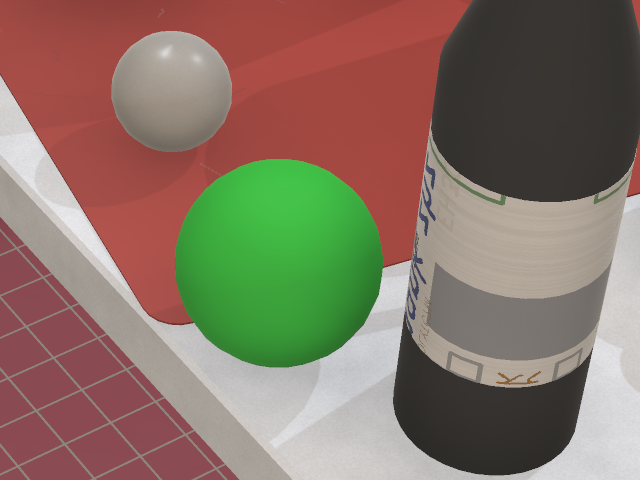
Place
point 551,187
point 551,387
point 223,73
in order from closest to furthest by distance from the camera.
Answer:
point 551,187, point 551,387, point 223,73

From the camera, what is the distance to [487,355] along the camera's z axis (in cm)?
69.6

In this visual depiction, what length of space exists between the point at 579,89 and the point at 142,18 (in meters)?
0.295

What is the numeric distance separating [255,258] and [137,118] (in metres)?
0.116

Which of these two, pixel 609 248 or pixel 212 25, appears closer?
pixel 609 248

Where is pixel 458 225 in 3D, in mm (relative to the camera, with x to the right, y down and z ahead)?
(40, -4, 671)

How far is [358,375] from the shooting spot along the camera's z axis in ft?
2.490

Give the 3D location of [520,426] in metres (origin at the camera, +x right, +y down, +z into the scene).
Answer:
(0.062, 0.057, 0.717)

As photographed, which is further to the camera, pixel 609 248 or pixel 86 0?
pixel 86 0

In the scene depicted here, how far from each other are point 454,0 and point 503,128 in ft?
0.921

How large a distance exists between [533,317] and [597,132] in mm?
70

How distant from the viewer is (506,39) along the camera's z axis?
2.074 feet

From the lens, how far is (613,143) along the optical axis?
25.48 inches

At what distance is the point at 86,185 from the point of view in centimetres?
81.6

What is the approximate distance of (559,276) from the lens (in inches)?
26.57

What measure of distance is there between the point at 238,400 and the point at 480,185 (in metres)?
0.133

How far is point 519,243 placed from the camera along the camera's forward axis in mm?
664

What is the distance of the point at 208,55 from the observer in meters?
0.813

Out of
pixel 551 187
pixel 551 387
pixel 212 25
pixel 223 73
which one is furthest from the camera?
pixel 212 25

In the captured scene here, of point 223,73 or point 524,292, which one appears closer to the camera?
point 524,292

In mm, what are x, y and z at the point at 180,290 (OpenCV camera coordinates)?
(-44, 16, 737)

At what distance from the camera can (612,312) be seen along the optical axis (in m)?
0.790

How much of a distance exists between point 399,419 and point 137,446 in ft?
3.022
